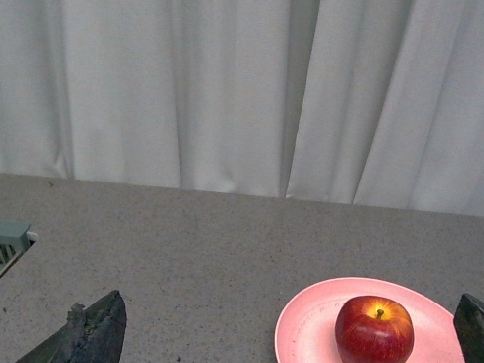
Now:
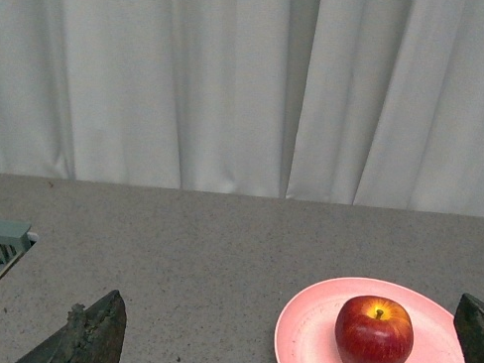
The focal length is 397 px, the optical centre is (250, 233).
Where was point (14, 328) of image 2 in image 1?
[13, 328]
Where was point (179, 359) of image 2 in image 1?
[178, 359]
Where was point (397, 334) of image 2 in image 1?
[397, 334]
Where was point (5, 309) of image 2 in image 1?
[4, 309]
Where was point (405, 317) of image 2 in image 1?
[405, 317]
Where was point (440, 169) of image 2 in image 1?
[440, 168]
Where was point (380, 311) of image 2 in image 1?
[380, 311]
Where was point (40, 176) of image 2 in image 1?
[39, 175]
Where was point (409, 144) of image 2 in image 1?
[409, 143]
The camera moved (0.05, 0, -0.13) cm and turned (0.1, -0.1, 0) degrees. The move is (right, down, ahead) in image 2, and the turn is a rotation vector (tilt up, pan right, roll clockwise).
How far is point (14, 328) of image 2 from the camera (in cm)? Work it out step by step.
Match in image 1: (13, 328)
Lens distortion: small
Corrected for the turn = (13, 328) rotated by (-0.1, 0.1, 0) degrees = (14, 329)
Parallax in y = 329 - 328 = 1 px, too small to triangulate
Depth by eye: about 45.7 cm
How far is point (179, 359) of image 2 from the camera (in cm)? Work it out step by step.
Match in image 1: (178, 359)
Lens distortion: small
Corrected for the turn = (178, 359) rotated by (-0.1, 0.1, 0) degrees = (179, 360)
Parallax in y = 360 - 359 = 1 px, too small to triangulate
Depth by eye: about 42.9 cm
